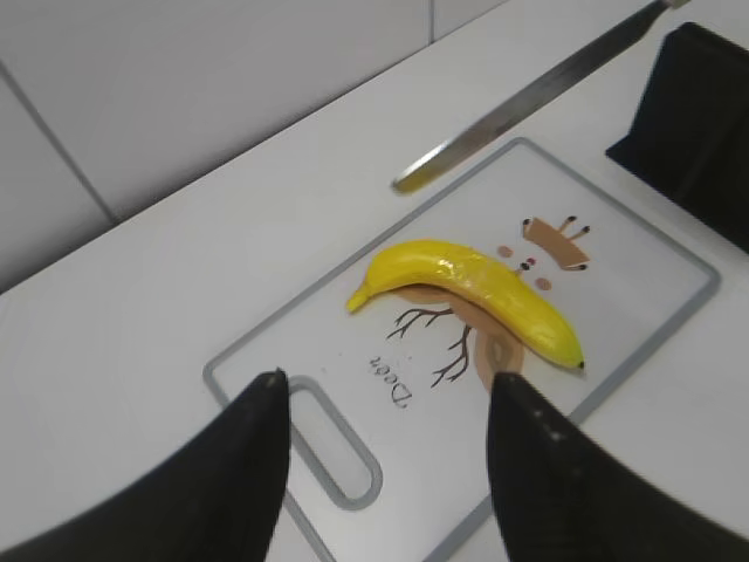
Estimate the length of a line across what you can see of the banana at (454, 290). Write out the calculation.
True size: about 15.8 cm
Edge pixels: (368, 268), (564, 319)
Size in the image = sqrt((564 - 368)^2 + (319 - 268)^2) = 203 px
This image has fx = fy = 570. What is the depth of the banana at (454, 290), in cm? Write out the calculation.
Distance from the camera = focal length * true size / size in the image = 570 * 15.8 / 203 = 44.4 cm
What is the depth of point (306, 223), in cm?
54.5
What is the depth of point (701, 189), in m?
0.48
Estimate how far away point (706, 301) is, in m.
0.46
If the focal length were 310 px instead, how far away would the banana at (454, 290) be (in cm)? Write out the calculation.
Distance from the camera = focal length * true size / size in the image = 310 * 15.8 / 203 = 24.1 cm
